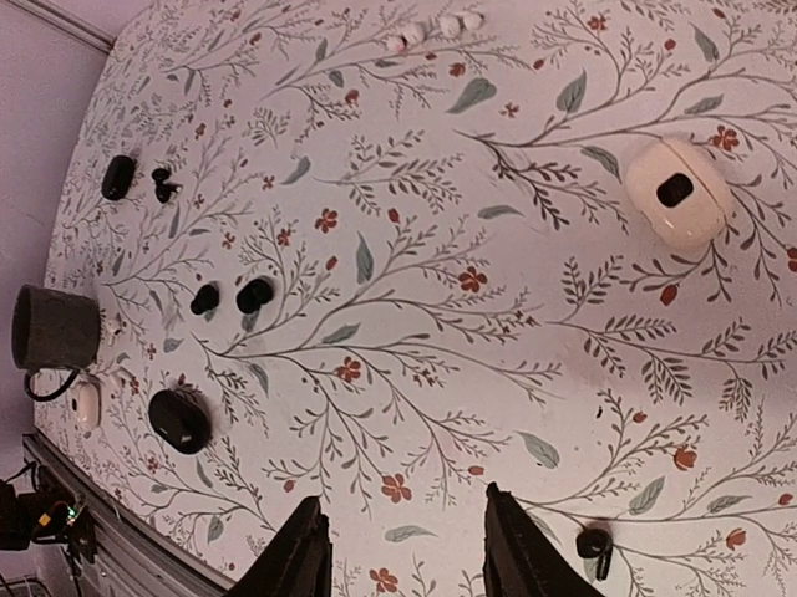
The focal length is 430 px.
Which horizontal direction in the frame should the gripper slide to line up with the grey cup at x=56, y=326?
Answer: left
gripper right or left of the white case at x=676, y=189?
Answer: left
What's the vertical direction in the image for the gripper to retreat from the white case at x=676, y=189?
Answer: down
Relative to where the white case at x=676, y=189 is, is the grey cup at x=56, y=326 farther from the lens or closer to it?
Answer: farther
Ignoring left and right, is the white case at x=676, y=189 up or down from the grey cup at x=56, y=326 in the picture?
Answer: up
